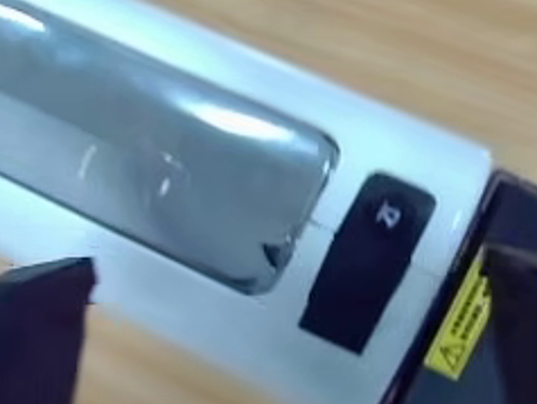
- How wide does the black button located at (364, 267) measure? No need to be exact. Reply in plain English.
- Best guess: 20 millimeters.
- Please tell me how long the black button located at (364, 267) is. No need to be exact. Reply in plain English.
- I'd guess 47 millimeters.
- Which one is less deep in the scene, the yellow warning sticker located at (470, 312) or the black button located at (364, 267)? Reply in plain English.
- That's the black button.
